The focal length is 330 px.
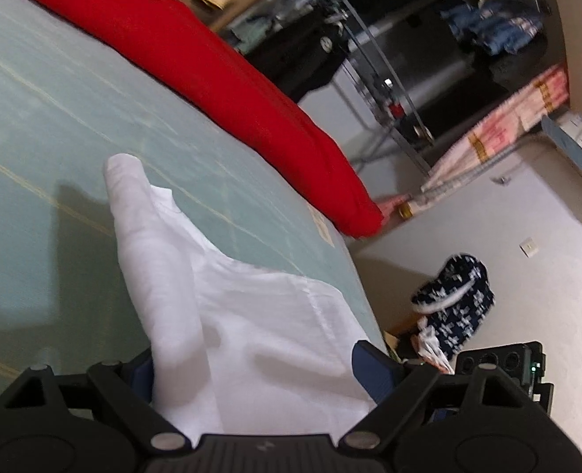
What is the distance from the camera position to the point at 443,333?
1273mm

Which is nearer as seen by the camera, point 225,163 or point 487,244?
point 225,163

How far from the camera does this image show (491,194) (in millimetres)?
1627

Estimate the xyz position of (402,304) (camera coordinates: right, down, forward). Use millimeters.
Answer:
(605, 356, 1662)

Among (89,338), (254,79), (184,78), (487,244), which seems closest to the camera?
(89,338)

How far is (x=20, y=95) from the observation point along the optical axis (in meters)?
0.236

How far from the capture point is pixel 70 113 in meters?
0.297

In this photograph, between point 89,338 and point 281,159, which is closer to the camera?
point 89,338

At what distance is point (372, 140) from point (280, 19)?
1166mm

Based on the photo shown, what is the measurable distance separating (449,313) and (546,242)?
0.735 metres

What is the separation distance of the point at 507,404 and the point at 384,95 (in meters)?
2.368

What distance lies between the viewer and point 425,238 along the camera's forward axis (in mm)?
1754

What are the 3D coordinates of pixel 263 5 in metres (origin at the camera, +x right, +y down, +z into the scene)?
(-0.123, -1.248, 1.437)

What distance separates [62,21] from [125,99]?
0.239 m

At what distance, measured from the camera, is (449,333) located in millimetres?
1269

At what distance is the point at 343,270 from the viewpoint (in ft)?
2.718

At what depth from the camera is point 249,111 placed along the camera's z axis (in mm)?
652

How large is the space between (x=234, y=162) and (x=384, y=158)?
1.755 meters

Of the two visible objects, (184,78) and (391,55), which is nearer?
(184,78)

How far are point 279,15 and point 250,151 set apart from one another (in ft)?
3.673

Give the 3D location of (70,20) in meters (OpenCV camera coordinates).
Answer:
(-0.371, -0.391, 0.379)

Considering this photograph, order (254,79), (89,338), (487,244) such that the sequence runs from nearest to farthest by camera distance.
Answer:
1. (89,338)
2. (254,79)
3. (487,244)

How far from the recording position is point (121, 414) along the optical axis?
0.196ft
